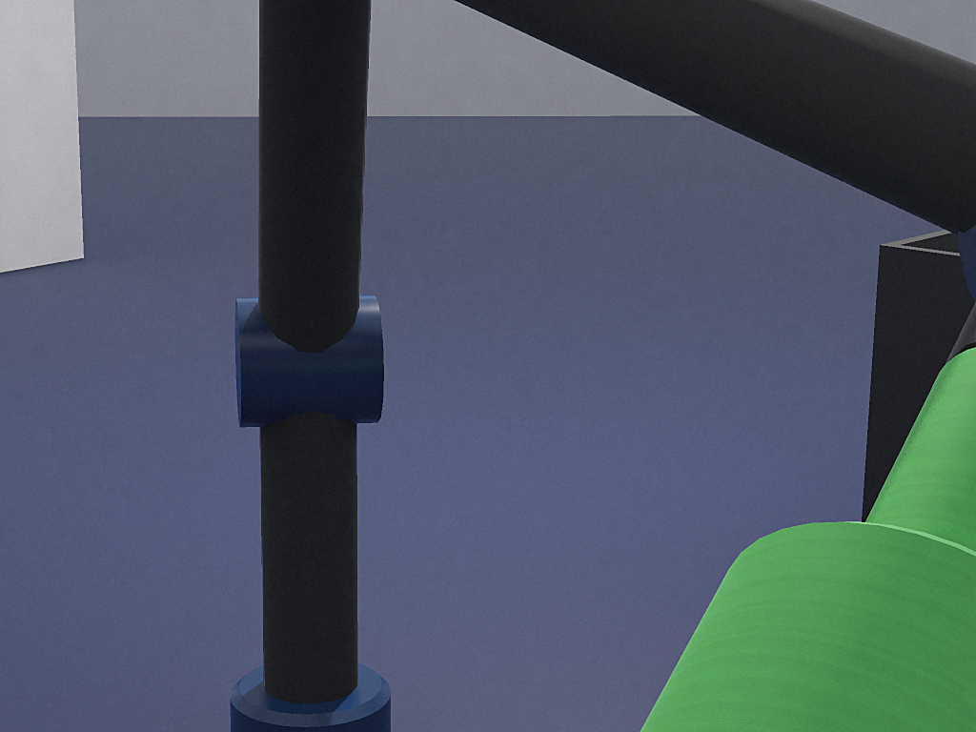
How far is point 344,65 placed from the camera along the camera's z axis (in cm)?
67.0

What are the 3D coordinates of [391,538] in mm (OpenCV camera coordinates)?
(-59, 105, 1095)

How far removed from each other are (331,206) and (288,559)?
0.519ft

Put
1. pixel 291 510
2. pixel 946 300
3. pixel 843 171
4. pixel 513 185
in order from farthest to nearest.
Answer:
pixel 513 185
pixel 946 300
pixel 291 510
pixel 843 171

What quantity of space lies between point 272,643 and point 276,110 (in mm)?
237

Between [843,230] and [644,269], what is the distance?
40.2 centimetres

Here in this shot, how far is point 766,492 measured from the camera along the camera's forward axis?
1.195 meters

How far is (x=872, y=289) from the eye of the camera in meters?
1.892

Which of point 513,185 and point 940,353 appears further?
point 513,185

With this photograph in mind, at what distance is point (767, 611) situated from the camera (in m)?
0.323

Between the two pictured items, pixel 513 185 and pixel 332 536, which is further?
pixel 513 185

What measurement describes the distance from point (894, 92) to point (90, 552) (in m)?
0.714

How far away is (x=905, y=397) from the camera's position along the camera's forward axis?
842 mm

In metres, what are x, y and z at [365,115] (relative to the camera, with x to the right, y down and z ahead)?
(-0.048, -0.097, 0.698)

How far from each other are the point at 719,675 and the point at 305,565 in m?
0.459

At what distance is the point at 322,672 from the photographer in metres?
0.773

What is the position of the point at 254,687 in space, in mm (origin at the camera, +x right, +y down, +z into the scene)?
(-102, 141, 790)

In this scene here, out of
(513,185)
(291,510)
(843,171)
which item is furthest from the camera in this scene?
(513,185)

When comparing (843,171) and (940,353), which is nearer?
(843,171)

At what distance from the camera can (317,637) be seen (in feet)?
2.520

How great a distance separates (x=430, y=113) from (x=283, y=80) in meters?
2.958

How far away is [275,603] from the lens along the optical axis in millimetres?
769

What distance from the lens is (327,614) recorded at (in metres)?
0.768
